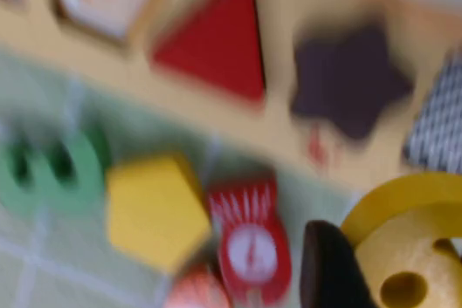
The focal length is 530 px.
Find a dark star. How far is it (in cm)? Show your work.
Position in the image: (348, 82)
Edges: (316, 28), (370, 133)
Size in pixels = sqrt((370 - 316)^2 + (133 - 28)^2) = 118 px
Actual size: about 3.6 cm
Distance = focal length * actual size / size in pixels = 530 * 3.6 / 118 = 16.2 cm
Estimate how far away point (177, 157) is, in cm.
18.0
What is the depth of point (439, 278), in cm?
11.1
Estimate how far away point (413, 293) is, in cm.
11.5
